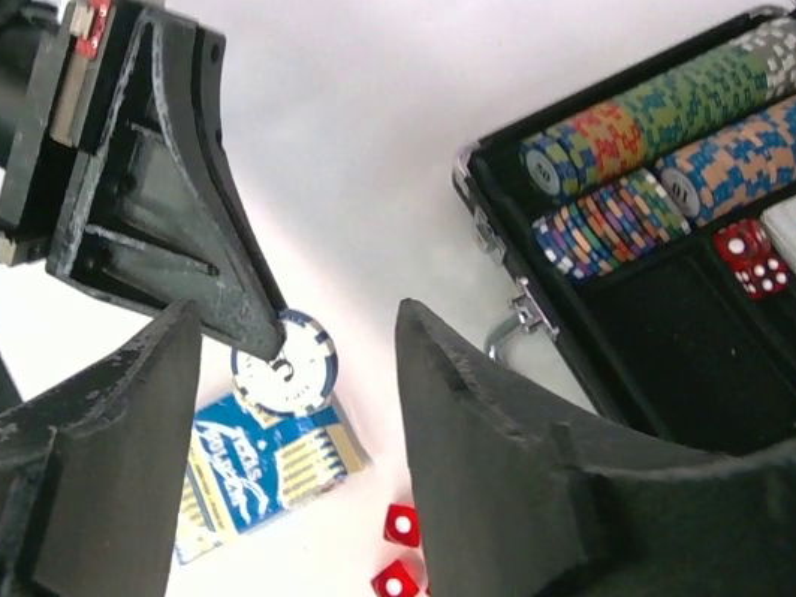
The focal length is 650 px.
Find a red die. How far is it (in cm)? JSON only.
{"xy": [742, 244], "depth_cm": 31.1}
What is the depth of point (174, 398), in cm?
11.0
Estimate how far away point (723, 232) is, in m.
0.318
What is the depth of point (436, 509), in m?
0.101
